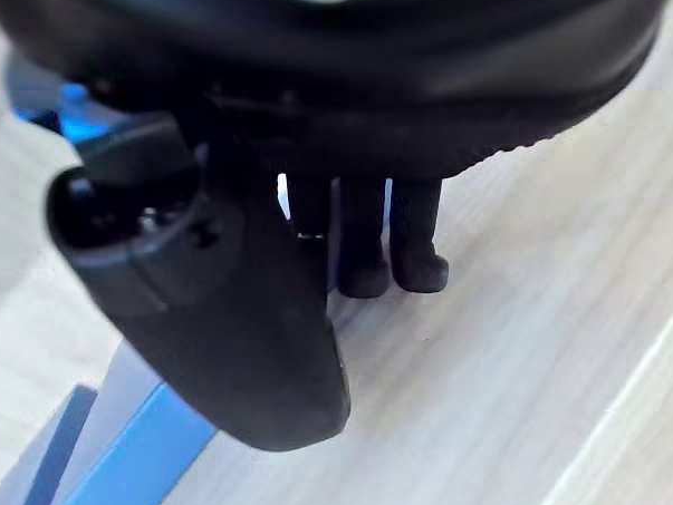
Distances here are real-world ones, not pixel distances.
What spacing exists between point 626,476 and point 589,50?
0.082 meters

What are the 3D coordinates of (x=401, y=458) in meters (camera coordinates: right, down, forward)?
(0.017, 0.055, 0.090)

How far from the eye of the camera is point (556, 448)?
0.070 meters

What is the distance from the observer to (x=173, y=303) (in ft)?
0.160

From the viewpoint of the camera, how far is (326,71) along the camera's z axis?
0.049 meters

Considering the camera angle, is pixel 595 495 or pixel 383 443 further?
pixel 383 443

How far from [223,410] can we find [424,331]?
7.4 centimetres

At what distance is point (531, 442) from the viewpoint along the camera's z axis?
7.2 centimetres

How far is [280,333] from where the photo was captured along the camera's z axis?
58mm

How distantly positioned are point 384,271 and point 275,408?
0.076 meters

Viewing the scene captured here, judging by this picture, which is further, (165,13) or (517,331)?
(517,331)

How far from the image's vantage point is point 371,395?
0.114 metres

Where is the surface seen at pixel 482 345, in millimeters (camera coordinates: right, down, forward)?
(42, 26, 95)

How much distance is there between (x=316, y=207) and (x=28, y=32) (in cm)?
8.1

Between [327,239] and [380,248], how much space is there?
2.3 centimetres

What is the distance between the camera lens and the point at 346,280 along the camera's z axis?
5.02 inches

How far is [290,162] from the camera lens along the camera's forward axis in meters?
0.068

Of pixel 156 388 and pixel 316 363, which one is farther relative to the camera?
pixel 156 388

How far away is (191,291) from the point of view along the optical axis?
48mm

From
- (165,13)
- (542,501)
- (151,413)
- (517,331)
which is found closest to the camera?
(165,13)

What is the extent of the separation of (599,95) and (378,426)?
0.100 m

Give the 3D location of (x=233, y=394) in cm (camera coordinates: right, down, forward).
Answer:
(-1.8, 2.5, 6.1)

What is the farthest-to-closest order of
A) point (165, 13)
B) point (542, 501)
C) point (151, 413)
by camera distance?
point (151, 413) > point (542, 501) > point (165, 13)
